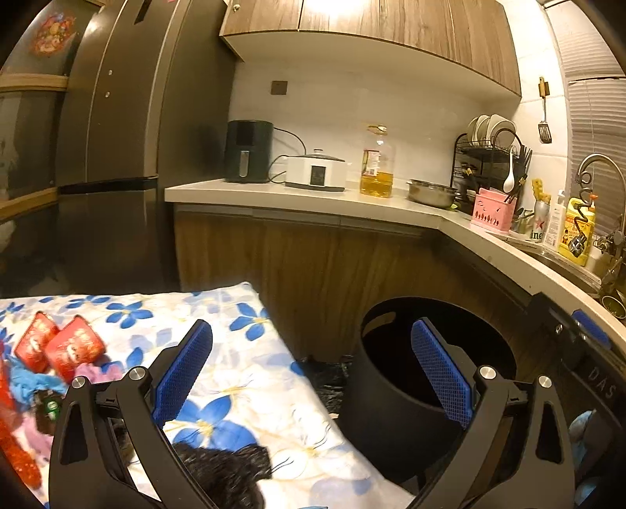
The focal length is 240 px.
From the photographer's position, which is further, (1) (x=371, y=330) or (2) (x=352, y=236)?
(2) (x=352, y=236)

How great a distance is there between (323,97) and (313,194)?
0.695 meters

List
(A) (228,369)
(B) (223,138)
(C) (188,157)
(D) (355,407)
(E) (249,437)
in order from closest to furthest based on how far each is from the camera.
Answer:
1. (E) (249,437)
2. (D) (355,407)
3. (A) (228,369)
4. (C) (188,157)
5. (B) (223,138)

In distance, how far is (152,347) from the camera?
0.881 ft

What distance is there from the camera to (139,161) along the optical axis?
1.925 ft

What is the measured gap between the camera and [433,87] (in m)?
1.003

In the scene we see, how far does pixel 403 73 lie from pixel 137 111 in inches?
49.86

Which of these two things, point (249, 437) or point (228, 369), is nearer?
point (249, 437)

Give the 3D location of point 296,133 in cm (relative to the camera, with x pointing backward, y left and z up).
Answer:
(-115.7, 7.8, 64.3)

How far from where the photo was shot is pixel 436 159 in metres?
1.159

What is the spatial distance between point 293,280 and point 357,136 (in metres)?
0.834

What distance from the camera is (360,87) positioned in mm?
1054

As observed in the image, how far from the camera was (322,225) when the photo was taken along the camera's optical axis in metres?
0.773

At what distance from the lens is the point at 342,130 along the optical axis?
114.4 cm

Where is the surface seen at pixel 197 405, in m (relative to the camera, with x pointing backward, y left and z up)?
(-0.206, 0.124, -0.163)

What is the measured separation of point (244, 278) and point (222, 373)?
1.976ft

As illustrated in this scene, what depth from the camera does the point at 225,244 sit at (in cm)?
81.1
